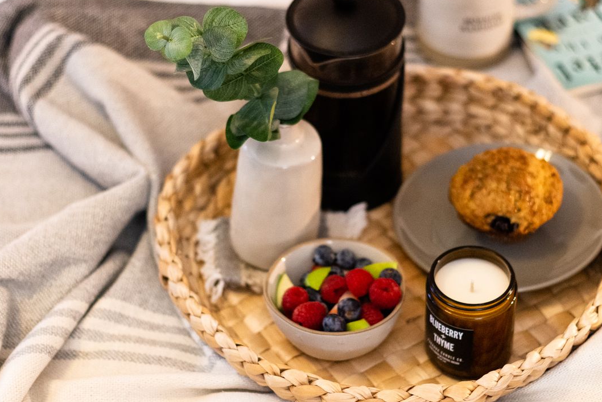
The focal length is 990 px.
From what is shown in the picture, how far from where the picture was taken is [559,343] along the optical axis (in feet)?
2.46

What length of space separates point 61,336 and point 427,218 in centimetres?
34

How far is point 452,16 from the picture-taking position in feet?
3.48

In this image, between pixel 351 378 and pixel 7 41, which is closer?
pixel 351 378

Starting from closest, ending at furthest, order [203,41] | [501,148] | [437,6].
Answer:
[203,41]
[501,148]
[437,6]

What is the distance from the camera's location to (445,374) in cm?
80

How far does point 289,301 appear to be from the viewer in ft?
2.56

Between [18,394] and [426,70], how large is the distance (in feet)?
1.64

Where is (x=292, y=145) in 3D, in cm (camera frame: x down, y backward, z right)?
(-5, -81, -1)

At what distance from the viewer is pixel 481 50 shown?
109 centimetres

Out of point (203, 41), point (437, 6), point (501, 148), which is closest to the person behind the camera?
point (203, 41)

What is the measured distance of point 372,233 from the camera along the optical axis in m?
0.93

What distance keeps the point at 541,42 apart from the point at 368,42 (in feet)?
1.24

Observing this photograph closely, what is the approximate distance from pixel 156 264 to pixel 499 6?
458 mm

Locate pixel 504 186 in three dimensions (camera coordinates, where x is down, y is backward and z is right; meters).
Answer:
(-0.01, -0.83, 0.17)

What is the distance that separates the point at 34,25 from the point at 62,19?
0.10ft

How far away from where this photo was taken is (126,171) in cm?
95

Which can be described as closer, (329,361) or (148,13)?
(329,361)

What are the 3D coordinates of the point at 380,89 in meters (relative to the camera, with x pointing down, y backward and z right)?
(-0.10, -0.84, 0.07)

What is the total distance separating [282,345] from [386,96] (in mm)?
230

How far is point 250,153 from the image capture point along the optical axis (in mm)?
813

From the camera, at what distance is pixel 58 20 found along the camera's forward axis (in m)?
1.08
